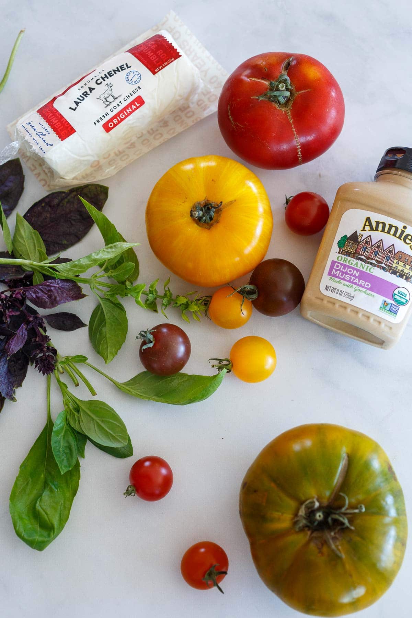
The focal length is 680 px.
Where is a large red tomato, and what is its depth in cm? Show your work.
Position in the image: (280, 110)
Opposite edges: (218, 121), (342, 99)
Span in pixels = sqrt((342 - 218)^2 + (121 - 99)^2) = 126 px
True span: about 8.3 cm
Distance from the camera = focal length * true span / span in pixels = 680 * 8.3 / 126 = 44.8 cm
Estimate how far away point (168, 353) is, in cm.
45.1
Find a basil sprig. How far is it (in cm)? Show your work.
Position in the image: (42, 492)
Opposite edges: (36, 548), (49, 377)
Span in pixels = sqrt((49 - 36)^2 + (548 - 377)^2) = 171 px
True span: about 11.4 cm
Distance from the camera = focal length * true span / span in pixels = 680 * 11.4 / 171 = 45.3 cm
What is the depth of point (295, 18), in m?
0.519
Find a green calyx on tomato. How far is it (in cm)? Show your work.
Position in the image: (328, 513)
Opposite edges: (309, 537), (347, 455)
Span in pixels = sqrt((347 - 309)^2 + (537 - 455)^2) = 90 px
True span: about 4.9 cm
Distance from the camera = focal length * true span / span in pixels = 680 * 4.9 / 90 = 37.0 cm
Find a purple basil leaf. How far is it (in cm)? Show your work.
Position in the image: (65, 216)
Opposite edges: (39, 233), (106, 186)
Span in pixels = sqrt((106 - 39)^2 + (233 - 186)^2) = 82 px
True span: about 5.9 cm
Distance from the camera = focal length * true span / span in pixels = 680 * 5.9 / 82 = 48.9 cm
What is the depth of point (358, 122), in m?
0.509
